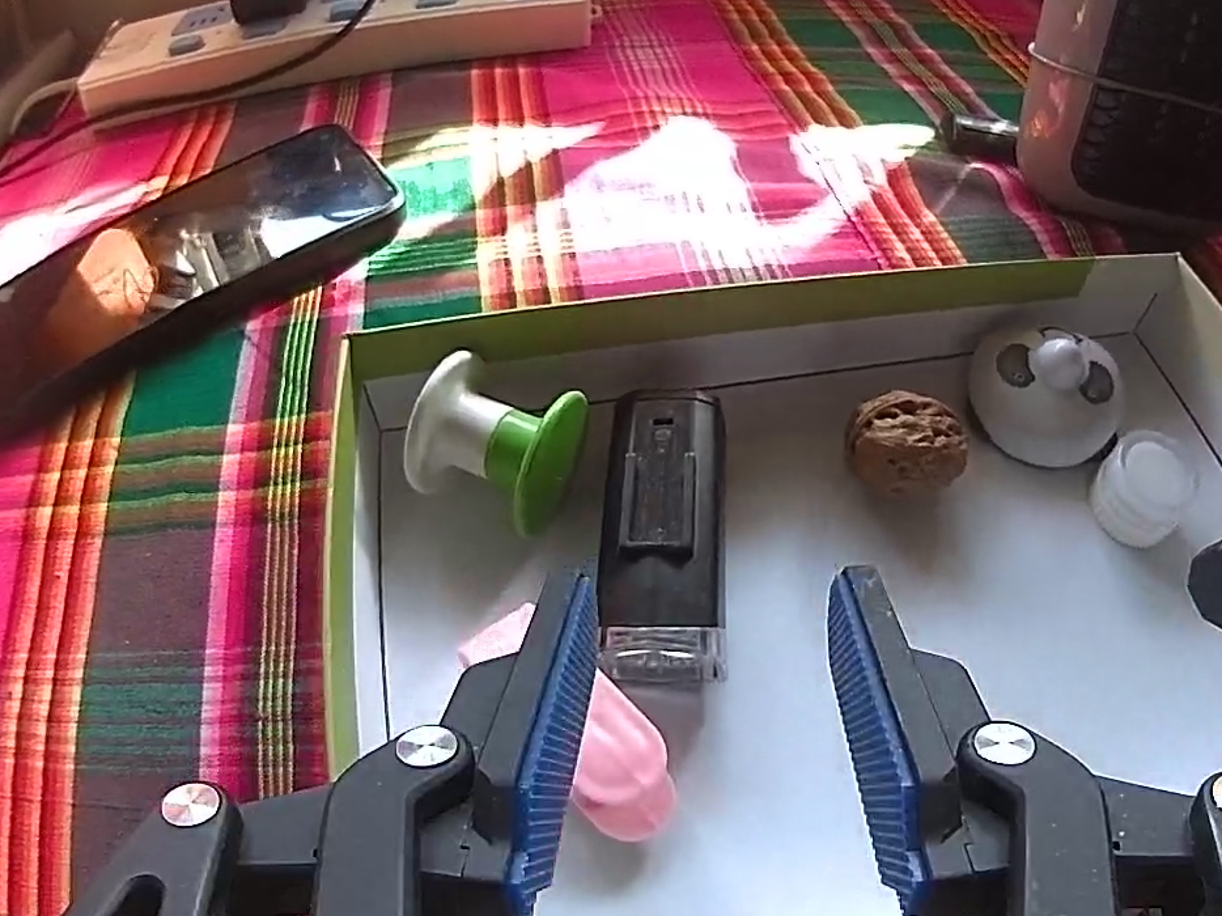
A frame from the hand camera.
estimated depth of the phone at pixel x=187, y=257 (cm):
21.8
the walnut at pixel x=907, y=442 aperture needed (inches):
1.2
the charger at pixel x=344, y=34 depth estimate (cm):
30.1
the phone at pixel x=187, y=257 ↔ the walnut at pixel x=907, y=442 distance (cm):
22.2
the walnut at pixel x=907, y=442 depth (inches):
6.9
